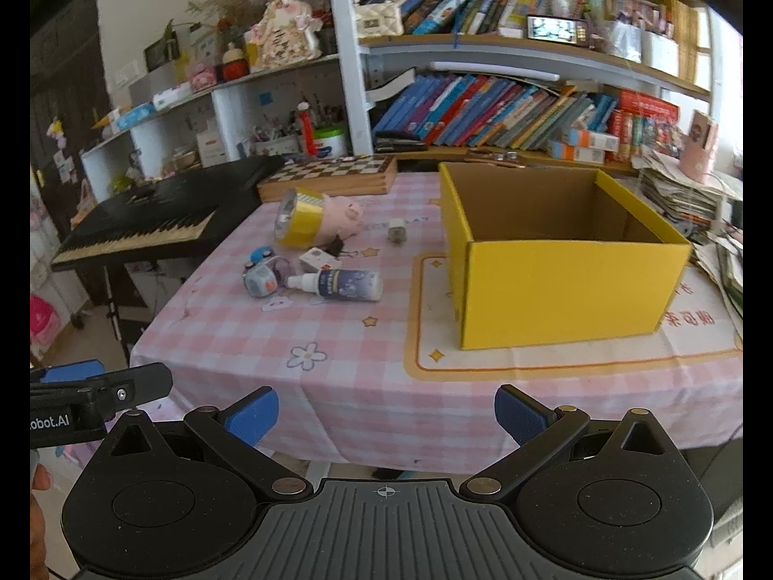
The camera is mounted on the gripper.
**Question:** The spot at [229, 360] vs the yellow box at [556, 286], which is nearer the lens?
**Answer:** The yellow box at [556, 286]

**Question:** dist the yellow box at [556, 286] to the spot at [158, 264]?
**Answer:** 51.9 inches

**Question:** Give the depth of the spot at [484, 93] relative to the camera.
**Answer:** 25.1 inches

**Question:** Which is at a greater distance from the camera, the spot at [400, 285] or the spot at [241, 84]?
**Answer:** The spot at [241, 84]

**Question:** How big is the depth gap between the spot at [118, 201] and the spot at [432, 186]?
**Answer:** 7.6 inches

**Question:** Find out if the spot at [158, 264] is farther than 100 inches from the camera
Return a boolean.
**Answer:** False

